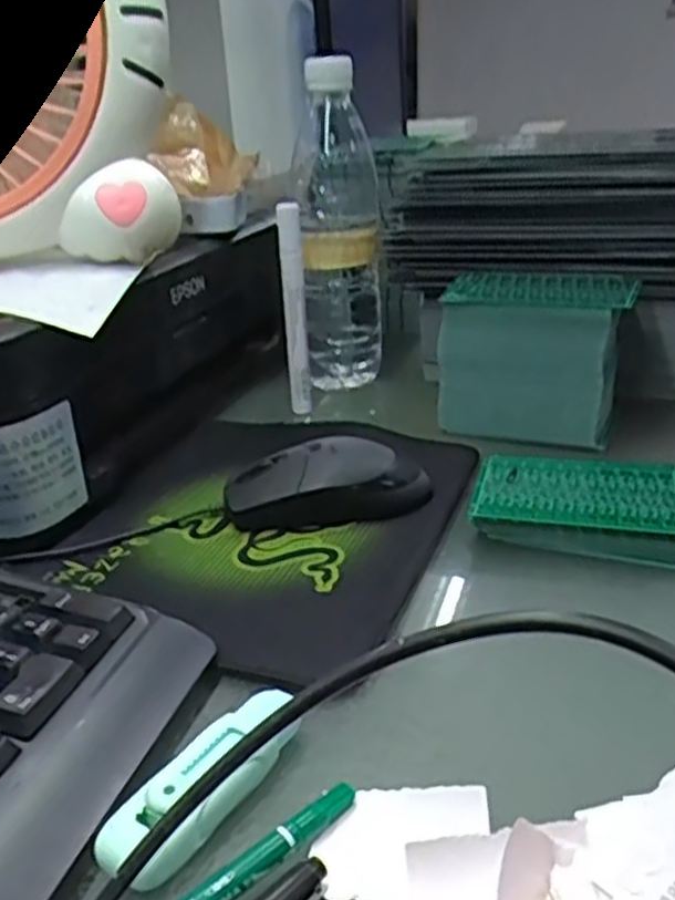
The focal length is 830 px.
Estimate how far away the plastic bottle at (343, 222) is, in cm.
61.4
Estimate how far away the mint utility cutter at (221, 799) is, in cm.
28.0
